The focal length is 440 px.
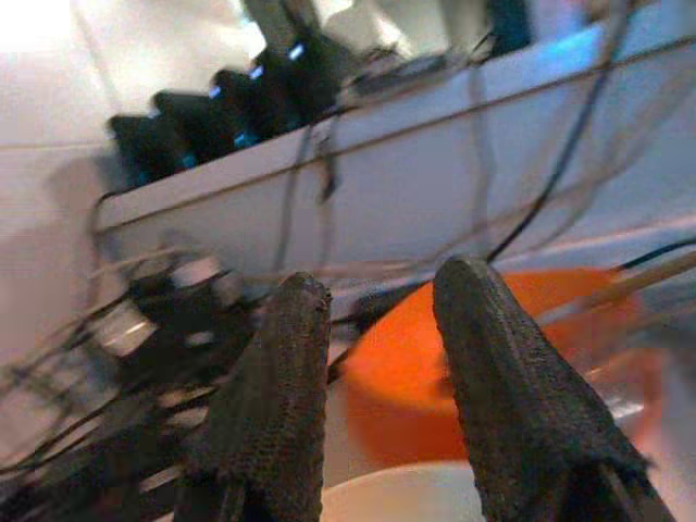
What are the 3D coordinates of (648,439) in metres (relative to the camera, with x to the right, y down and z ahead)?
(0.169, 0.099, 0.247)

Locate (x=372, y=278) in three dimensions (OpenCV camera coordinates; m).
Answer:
(0.025, 0.017, 0.511)

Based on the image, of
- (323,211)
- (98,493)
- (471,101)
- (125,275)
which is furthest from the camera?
(125,275)

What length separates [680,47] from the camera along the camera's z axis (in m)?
0.36

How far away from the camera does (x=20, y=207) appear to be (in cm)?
54.7

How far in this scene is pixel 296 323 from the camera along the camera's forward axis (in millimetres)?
80

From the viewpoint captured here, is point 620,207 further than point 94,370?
No

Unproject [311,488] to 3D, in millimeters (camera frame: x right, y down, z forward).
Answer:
(-6, 34, 67)

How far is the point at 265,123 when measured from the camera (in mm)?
571

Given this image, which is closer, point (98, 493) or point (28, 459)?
point (98, 493)

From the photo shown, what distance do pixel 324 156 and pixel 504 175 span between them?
188 mm

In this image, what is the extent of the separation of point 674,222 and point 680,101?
0.11 metres

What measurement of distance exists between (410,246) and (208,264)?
24.2cm

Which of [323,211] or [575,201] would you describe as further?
[323,211]

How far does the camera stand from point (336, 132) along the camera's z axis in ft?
1.51

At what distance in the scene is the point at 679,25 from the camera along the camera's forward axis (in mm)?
347

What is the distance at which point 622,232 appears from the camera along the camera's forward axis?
0.44 m

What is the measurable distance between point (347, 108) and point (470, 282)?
0.40 meters

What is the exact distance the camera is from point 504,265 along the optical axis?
0.47 metres

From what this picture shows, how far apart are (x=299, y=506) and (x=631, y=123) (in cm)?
44.8

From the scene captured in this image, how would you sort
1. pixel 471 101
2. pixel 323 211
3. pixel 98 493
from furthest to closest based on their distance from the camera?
pixel 323 211, pixel 471 101, pixel 98 493

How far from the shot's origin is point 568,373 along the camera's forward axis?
0.06 metres

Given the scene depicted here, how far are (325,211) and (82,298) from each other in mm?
361
